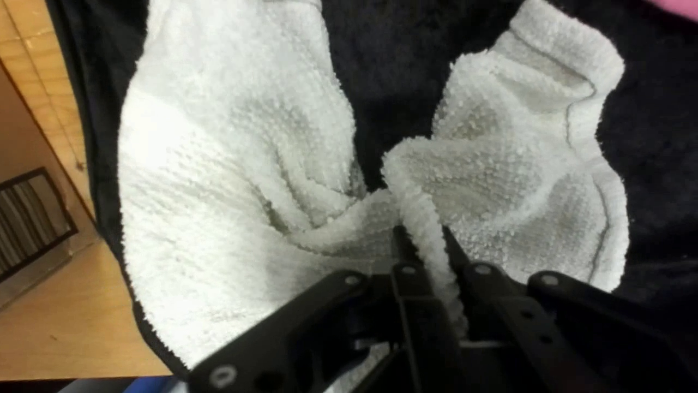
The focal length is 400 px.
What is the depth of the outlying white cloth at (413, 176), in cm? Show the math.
Physical size ≈ 18.9 cm
Endpoints: (119, 185), (613, 170)
Size in the image = sqrt((613 - 119)^2 + (185 - 170)^2) = 494 px
Distance from the camera = focal length * physical size / size in the image = 400 * 18.9 / 494 = 15.3 cm
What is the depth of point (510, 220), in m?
0.15
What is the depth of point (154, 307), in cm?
15.5
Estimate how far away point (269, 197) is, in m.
0.16
